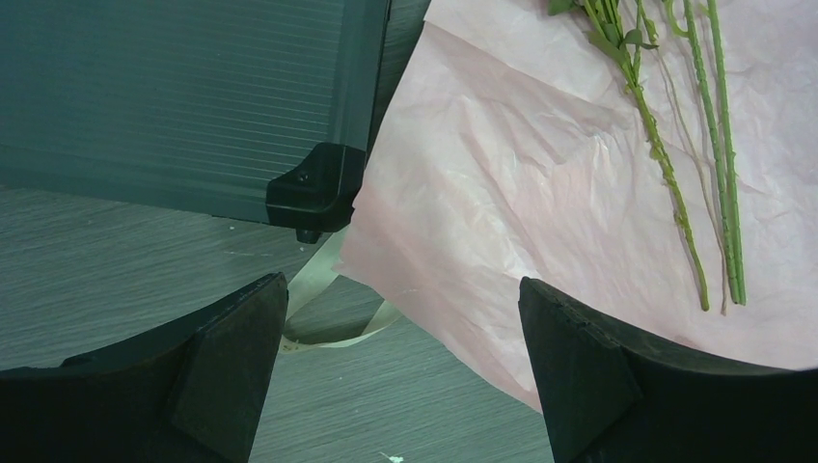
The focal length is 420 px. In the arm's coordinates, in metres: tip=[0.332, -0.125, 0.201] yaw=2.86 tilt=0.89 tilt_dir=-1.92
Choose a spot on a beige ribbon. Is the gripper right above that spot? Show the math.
Beige ribbon: pixel (316, 275)
Where the gripper would land: (390, 268)
Gap right in the picture ≈ -0.055 m
Gap up in the picture ≈ -0.013 m
Picture right, in the arm's axes = (cos(yaw), sin(yaw)) = (cos(2.86), sin(2.86)) = (-0.961, 0.278)
Picture up, in the arm's axes = (-sin(yaw), cos(yaw)) = (-0.278, -0.961)
Move = gap right × picture right + gap up × picture up = -0.055 × (-0.961, 0.278) + (-0.013) × (-0.278, -0.961) = (0.056, -0.003) m
New position = tip + move = (0.332, -0.125) + (0.056, -0.003) = (0.388, -0.128) m
Distance to move = √(0.056² + (-0.003)²) = 0.056 m
Lined up (within 0.02 m)? 0.056 ≥ 0.02, so no
